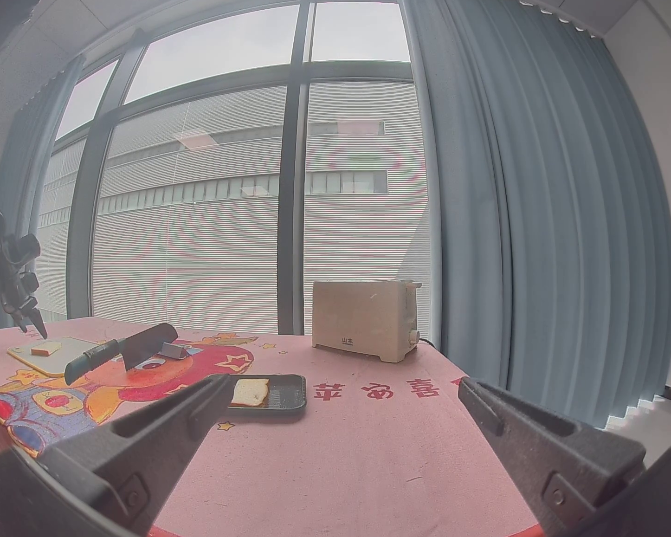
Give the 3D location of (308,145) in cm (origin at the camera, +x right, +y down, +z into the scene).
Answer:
(-13.0, -56.5, 104.9)

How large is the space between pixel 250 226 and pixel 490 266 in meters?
0.996

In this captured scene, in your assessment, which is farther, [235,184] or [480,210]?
[235,184]

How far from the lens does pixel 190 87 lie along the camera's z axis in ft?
3.602

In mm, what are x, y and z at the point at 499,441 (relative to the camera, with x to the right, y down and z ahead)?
(58, 63, 65)

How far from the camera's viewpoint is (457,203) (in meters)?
0.763

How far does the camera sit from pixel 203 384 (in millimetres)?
87

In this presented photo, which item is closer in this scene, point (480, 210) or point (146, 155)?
point (480, 210)

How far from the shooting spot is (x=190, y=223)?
1116mm

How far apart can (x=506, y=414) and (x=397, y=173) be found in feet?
3.545

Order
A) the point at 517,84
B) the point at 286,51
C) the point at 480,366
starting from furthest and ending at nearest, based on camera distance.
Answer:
the point at 286,51 > the point at 517,84 > the point at 480,366

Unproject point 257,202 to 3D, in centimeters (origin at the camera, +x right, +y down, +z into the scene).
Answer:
(-36.4, -30.7, 108.8)

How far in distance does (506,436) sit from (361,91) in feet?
4.464

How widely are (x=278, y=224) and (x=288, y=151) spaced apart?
32.7 centimetres

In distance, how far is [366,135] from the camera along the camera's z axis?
40.60 inches

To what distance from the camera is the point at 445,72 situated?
30.18 inches

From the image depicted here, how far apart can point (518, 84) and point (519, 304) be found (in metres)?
1.038

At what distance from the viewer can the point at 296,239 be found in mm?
986

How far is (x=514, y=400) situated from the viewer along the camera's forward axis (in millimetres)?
67

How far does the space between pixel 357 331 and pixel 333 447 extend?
0.960ft

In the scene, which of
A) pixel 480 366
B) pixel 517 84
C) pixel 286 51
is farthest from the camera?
pixel 286 51

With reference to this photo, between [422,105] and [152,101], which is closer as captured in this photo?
[422,105]

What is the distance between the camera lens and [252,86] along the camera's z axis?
1102 millimetres
